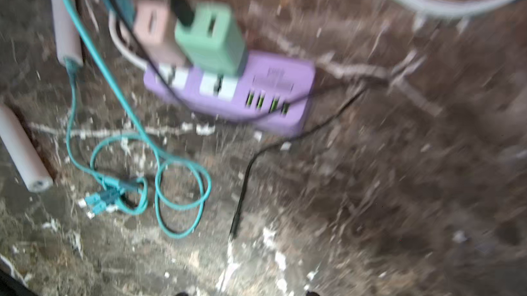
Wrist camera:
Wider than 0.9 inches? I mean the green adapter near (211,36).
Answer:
yes
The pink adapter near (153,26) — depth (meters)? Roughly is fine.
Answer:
about 0.16 meters
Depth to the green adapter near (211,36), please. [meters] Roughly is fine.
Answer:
about 0.15 meters
